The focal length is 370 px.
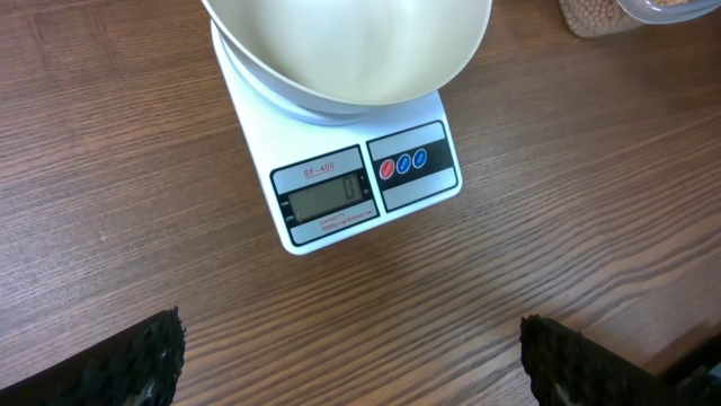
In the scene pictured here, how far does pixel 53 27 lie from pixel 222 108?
0.366ft

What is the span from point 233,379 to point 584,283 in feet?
1.034

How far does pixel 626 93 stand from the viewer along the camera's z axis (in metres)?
0.381

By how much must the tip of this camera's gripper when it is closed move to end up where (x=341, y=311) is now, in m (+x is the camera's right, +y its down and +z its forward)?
(-0.014, 0.046, 0.177)

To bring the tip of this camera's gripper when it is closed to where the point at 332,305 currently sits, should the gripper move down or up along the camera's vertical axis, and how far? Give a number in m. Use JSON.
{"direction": "down", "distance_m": 0.041}

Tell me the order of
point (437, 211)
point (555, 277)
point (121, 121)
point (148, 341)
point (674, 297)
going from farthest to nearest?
point (674, 297) → point (555, 277) → point (437, 211) → point (121, 121) → point (148, 341)

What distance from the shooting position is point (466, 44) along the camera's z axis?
0.684 feet

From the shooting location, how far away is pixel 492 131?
1.069 feet

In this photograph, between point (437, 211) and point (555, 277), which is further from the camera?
point (555, 277)

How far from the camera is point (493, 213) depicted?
0.319 meters

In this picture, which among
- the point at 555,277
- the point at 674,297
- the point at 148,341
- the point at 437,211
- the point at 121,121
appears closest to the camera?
the point at 148,341

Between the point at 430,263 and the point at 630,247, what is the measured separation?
22.5cm

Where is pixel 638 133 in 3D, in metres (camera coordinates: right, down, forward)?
(0.291, -0.074, 0.381)

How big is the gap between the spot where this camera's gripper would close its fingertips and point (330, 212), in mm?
168

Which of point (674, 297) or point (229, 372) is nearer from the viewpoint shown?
point (229, 372)

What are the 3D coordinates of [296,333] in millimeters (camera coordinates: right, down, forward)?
(-47, 92, 261)

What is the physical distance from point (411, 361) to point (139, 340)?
0.801 feet

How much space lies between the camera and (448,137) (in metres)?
0.291

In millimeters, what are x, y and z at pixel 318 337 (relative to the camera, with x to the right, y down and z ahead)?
(-32, 97, 265)

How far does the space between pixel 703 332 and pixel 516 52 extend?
0.357 meters

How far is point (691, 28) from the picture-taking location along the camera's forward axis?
0.421 metres

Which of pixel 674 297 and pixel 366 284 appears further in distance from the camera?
pixel 674 297

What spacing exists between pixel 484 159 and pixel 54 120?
0.316 m

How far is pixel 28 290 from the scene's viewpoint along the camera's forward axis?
8.52 inches

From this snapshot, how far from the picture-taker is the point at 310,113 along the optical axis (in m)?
0.232

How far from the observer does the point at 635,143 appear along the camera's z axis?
379mm

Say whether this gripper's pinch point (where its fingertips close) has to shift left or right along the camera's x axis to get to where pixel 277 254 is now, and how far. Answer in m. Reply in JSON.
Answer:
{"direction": "left", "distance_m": 0.059}
